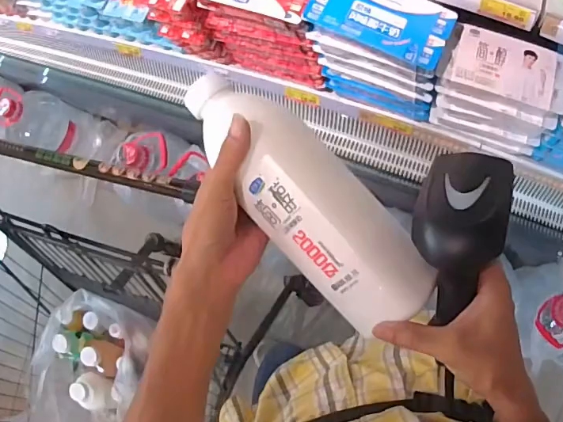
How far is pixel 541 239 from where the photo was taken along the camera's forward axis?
1.025 meters

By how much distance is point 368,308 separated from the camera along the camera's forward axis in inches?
14.17

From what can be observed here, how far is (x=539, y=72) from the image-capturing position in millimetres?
764

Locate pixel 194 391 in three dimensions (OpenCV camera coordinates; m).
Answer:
(-0.073, 0.150, 0.381)

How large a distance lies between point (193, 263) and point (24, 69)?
4.676ft

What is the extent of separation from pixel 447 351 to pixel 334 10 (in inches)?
25.54

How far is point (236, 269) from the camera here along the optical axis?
377 mm

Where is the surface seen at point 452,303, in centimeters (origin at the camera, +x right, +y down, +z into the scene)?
(12.6, 6.9, 34.0)

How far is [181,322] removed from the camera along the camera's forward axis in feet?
1.220

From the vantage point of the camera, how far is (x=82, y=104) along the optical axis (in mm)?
1508

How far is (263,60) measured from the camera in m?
1.064

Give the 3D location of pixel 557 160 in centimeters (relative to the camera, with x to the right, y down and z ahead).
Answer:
(59.2, -10.6, 92.5)

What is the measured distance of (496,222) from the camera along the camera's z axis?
318mm

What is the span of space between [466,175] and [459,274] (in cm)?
7.3

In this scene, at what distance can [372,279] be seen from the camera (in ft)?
1.153

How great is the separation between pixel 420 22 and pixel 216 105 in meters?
0.525
